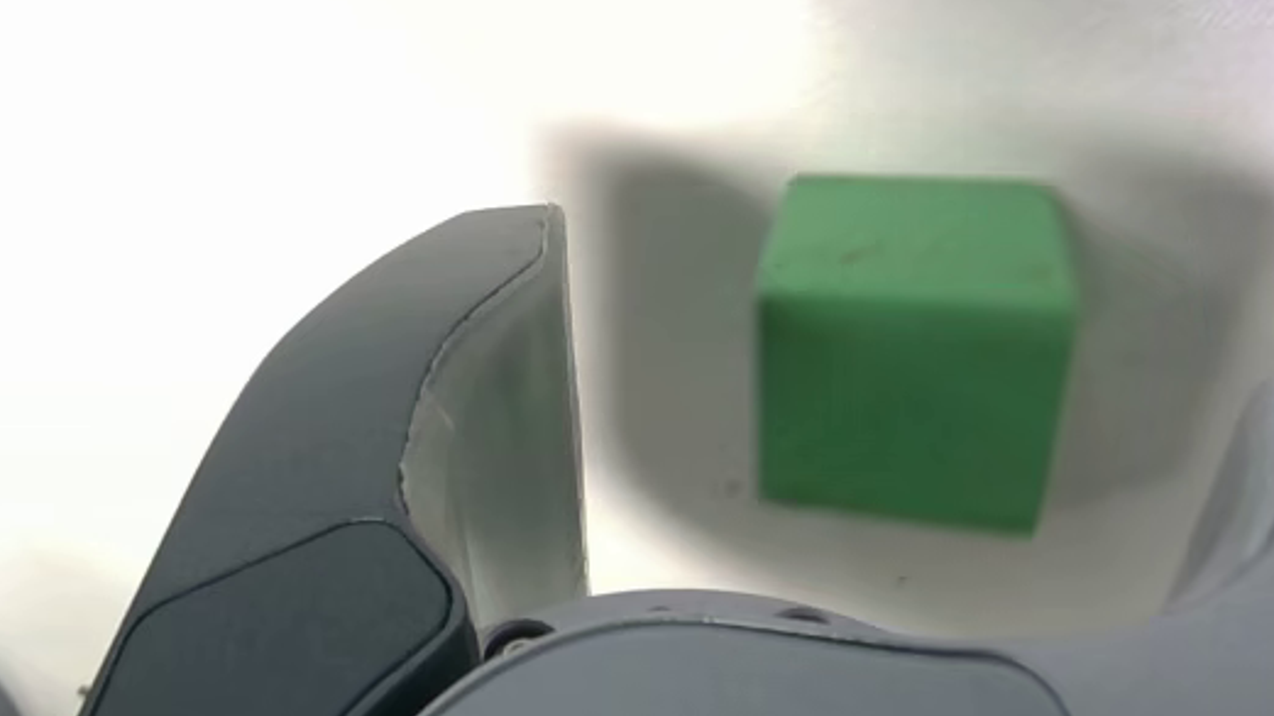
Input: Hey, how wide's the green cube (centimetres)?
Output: 4.0 centimeters
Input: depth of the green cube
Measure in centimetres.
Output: 12.7 centimeters
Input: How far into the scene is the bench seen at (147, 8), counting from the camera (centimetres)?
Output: 18.6 centimeters
